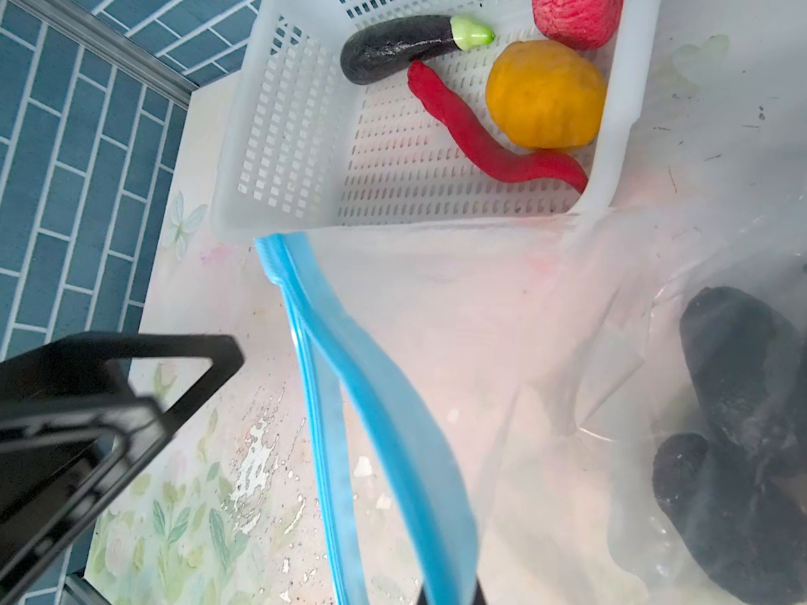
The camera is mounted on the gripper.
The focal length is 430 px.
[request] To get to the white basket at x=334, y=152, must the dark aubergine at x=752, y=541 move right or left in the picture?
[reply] Left.
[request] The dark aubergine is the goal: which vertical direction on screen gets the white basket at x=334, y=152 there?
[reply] Down.
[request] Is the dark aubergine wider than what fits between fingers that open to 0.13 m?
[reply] Nope.
